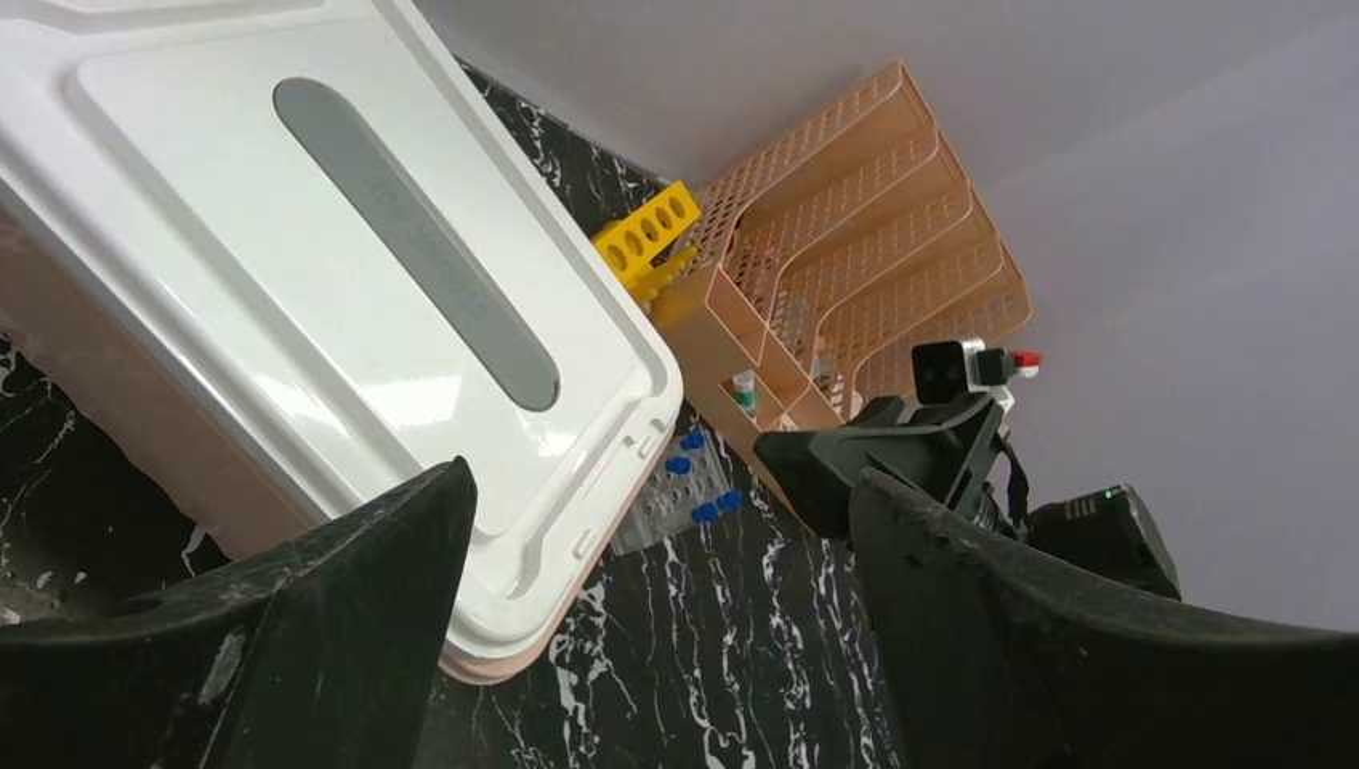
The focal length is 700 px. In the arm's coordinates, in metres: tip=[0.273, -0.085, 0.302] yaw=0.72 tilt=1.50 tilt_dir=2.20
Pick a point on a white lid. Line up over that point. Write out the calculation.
White lid: pixel (228, 252)
Where the gripper would land: (348, 593)
Offset right in the image: about -0.071 m
Offset up in the image: about 0.095 m
Image right, in the arm's axes = (cos(yaw), sin(yaw)) = (cos(0.72), sin(0.72)) = (0.752, 0.659)
Image up, in the arm's axes = (-sin(yaw), cos(yaw)) = (-0.659, 0.752)
Move = offset right * image right + offset up * image up = -0.071 * (0.752, 0.659) + 0.095 * (-0.659, 0.752) = (-0.116, 0.025) m
New position = tip + move = (0.273, -0.085) + (-0.116, 0.025) = (0.157, -0.060) m
Length of the move = sqrt((-0.116)^2 + 0.025^2) = 0.119 m
Already lined up (within 0.02 m)? 0.119 >= 0.02, so no
